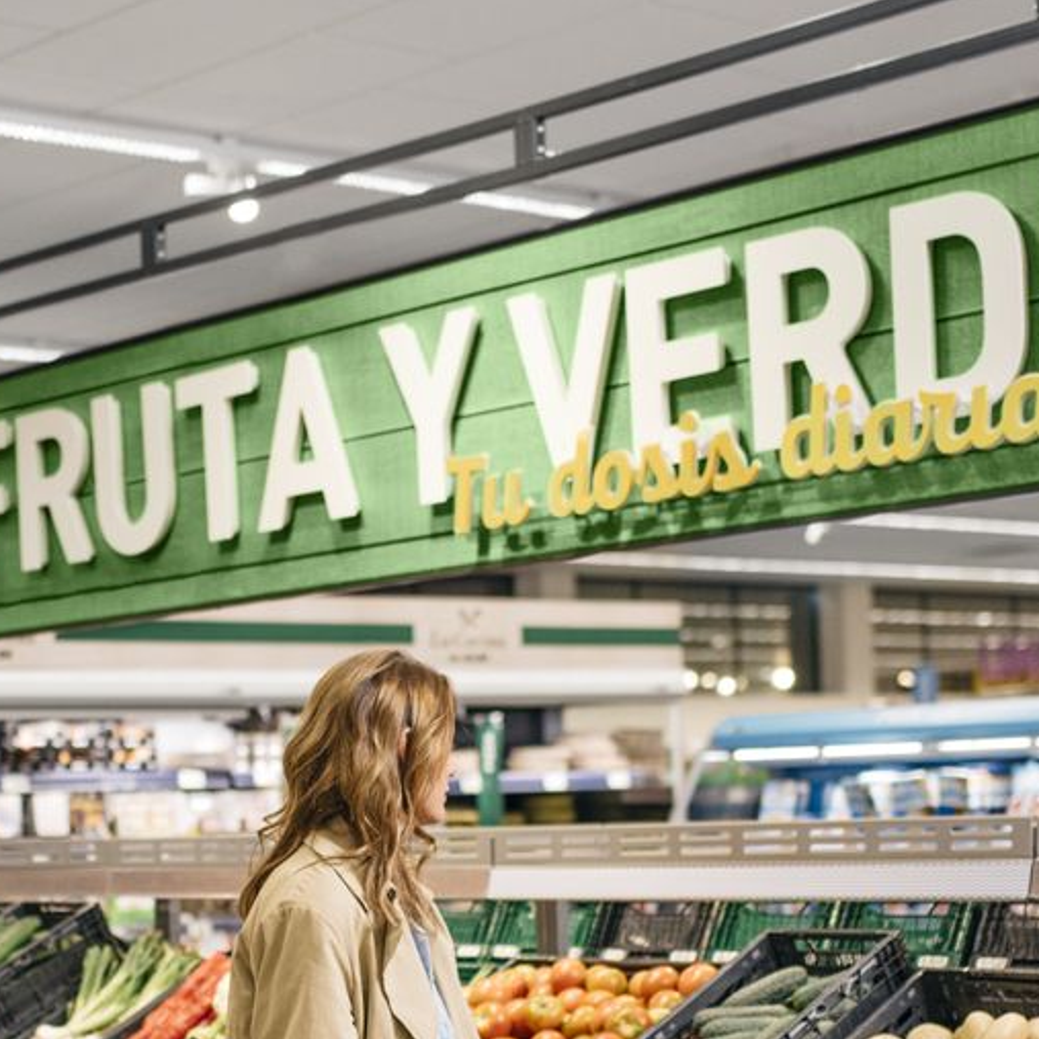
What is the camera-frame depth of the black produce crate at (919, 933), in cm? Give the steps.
Opposite edges: (841, 925), (978, 925)
Physical size across the view ≈ 27.4 cm
Apparent size = 978 − 841 = 137 px
Focal length ≈ 2530 px
Distance from the camera = focal length × physical size ÷ apparent size = 2530 × 27.4 ÷ 137 = 506.0 cm
